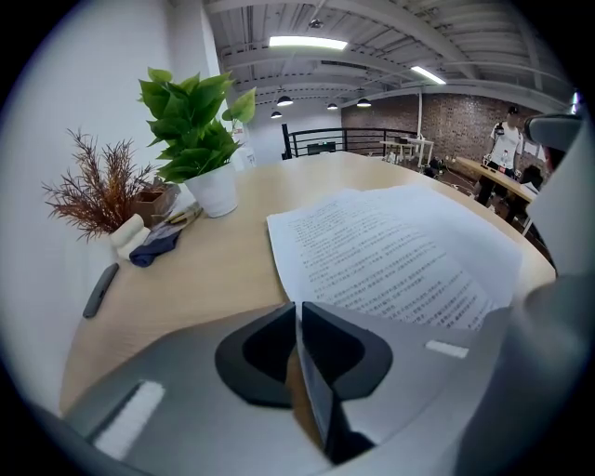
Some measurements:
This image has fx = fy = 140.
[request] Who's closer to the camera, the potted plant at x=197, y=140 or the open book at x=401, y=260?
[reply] The open book.
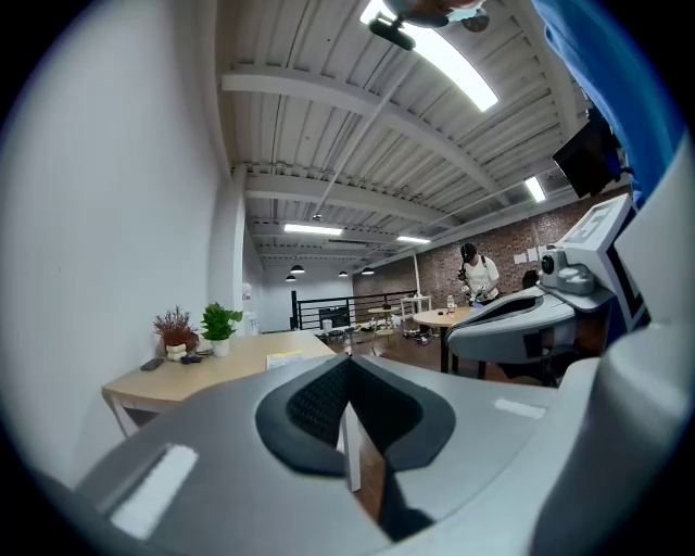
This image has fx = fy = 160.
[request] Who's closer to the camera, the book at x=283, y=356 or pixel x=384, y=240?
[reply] The book at x=283, y=356.
